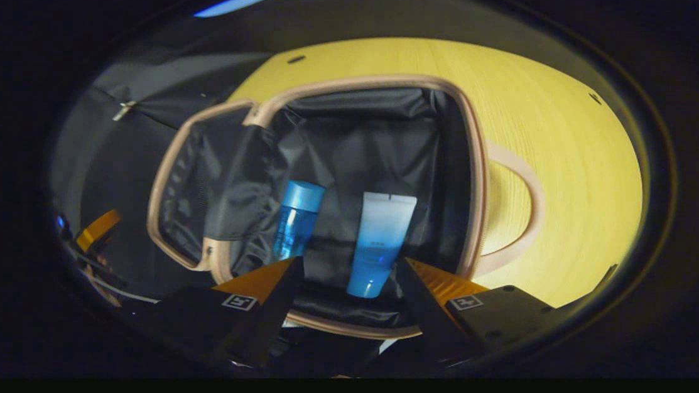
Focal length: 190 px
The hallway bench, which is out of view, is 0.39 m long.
**Question:** closer to camera: the suitcase at (470, 149) or the spot at pixel (337, 193)?
**Answer:** the suitcase at (470, 149)

**Question:** Quick check: how far is the suitcase at (470, 149) from the spot at pixel (348, 183) (cm)?
**Answer:** 14.5 cm

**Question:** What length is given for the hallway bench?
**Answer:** 0.39 m

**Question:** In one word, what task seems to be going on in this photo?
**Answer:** Packing

**Question:** Depth of the spot at pixel (323, 127) from the viewer (cm)?
**Answer:** 24.2 cm

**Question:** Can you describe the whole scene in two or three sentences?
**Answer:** An open case with a black lining and pinkish-beige trim lies on a pale yellow wooden surface, with a blue bottle and a white-to-blue tube inside it. Two orange and black gripper fingers reach in from the bottom of the view. The area around the surface is dark.

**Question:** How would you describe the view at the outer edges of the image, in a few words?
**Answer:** Very dark, with a rounded fisheye border

